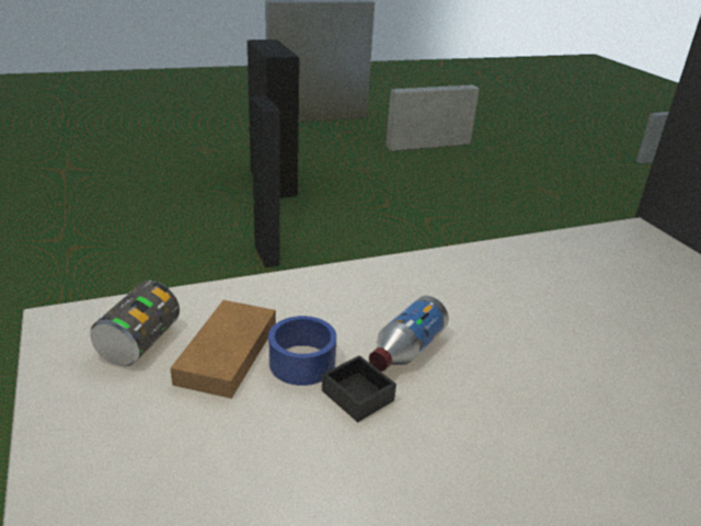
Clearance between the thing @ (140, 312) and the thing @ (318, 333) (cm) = 15
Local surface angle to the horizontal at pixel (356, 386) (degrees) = 0
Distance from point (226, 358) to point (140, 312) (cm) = 13
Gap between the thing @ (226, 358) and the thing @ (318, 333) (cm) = 2
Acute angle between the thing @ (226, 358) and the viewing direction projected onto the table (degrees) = 12
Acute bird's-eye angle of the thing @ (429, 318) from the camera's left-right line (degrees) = 54
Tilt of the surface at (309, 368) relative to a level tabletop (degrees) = 90
